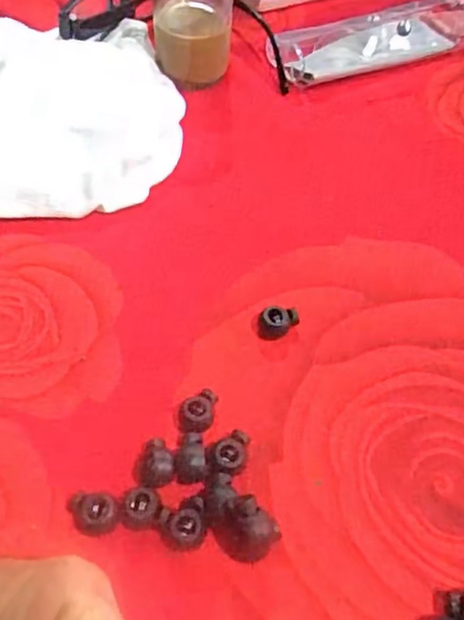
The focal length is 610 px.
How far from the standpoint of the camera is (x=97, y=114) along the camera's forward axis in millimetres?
335

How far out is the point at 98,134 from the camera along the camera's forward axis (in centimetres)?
33.2

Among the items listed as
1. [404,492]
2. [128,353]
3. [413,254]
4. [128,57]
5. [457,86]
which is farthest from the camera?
[457,86]

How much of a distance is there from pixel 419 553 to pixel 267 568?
2.38 inches

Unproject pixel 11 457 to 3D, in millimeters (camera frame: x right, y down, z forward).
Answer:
(-91, 61, 261)

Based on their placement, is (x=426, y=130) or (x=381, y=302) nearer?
(x=381, y=302)

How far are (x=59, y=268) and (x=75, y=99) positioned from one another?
100 millimetres

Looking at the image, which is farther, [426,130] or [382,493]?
[426,130]

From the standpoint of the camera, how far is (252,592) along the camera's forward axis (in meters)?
0.237

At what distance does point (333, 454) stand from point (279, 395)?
0.035 m

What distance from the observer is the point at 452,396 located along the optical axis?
281 mm

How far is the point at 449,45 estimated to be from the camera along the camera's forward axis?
0.430 m

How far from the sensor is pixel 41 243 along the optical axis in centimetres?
32.3

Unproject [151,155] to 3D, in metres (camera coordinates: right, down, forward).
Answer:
(-0.045, -0.087, 0.340)

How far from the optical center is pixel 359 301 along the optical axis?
31.0cm

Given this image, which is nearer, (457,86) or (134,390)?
(134,390)

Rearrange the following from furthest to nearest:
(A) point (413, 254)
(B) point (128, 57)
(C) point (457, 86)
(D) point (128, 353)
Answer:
(C) point (457, 86) → (B) point (128, 57) → (A) point (413, 254) → (D) point (128, 353)

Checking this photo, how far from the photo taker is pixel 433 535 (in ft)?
0.818

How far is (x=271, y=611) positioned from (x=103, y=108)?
26.2cm

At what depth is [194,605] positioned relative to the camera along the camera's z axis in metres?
0.234

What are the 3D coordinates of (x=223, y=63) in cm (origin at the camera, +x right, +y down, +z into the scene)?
(-0.6, -15.9, 38.4)

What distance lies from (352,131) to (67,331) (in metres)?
0.216

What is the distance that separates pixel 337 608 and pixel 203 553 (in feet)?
0.177
